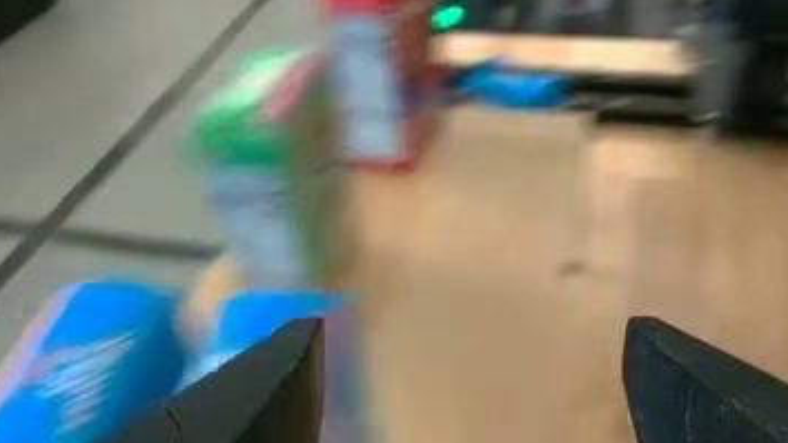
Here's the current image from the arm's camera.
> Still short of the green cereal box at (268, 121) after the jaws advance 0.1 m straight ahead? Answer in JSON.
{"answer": true}
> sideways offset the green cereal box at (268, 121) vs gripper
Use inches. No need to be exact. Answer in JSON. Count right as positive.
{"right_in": -3}
